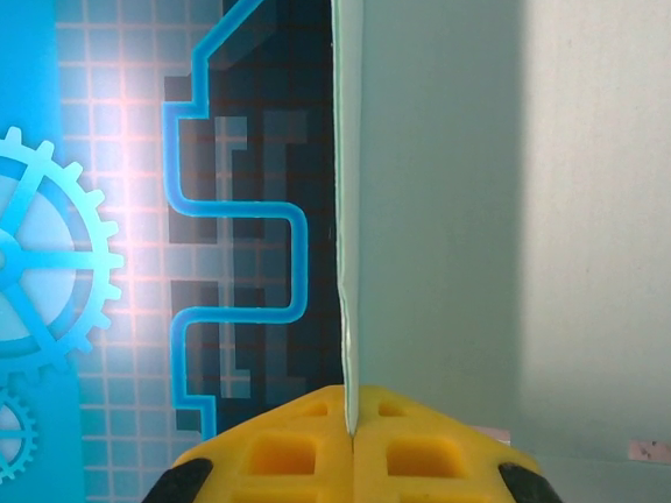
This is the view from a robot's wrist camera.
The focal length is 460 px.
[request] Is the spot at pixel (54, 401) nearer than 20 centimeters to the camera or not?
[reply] no
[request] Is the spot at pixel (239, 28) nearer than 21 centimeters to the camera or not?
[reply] no
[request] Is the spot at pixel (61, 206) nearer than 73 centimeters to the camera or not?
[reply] yes
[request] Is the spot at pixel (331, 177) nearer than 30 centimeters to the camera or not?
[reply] no
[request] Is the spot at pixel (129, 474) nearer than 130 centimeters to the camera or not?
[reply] yes
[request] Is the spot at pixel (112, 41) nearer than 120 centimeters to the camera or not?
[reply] yes
